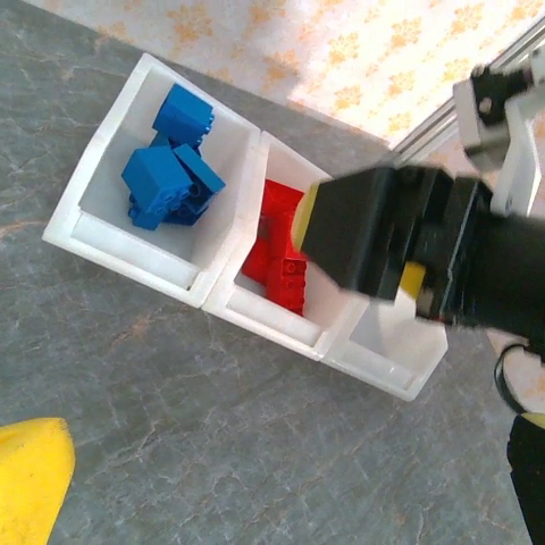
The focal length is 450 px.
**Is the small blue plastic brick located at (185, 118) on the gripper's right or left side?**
left

